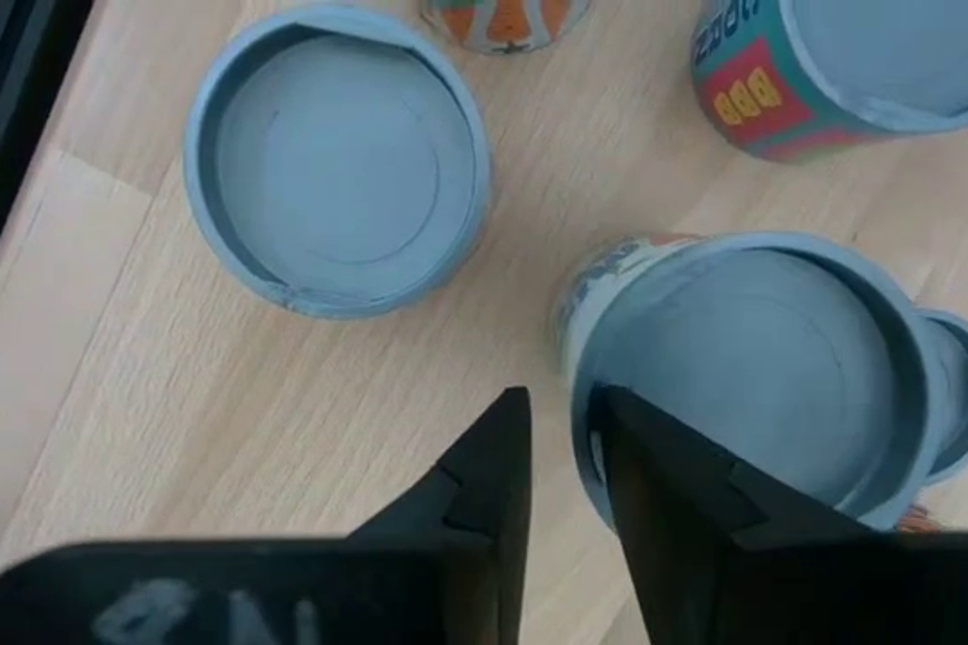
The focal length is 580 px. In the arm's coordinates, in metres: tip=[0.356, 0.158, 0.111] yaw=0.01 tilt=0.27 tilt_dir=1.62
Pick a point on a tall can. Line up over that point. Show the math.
Tall can: pixel (825, 74)
Going straight down, the gripper lands at: (565, 417)
Error right in the image: about 0.058 m
Error up in the image: about 0.070 m
Image right, in the arm's axes = (cos(yaw), sin(yaw)) = (cos(0.01), sin(0.01)) = (1.000, 0.010)
Image up, in the arm's axes = (-sin(yaw), cos(yaw)) = (-0.010, 1.000)
Move = error right * image right + error up * image up = 0.058 * (1.000, 0.010) + 0.070 * (-0.010, 1.000) = (0.057, 0.071) m
Target = tip + move = (0.356, 0.158) + (0.057, 0.071) = (0.413, 0.229) m
Distance to move = sqrt(0.057^2 + 0.071^2) = 0.091 m
Lined up to begin with (within 0.02 m)? 0.091 >= 0.02, so no
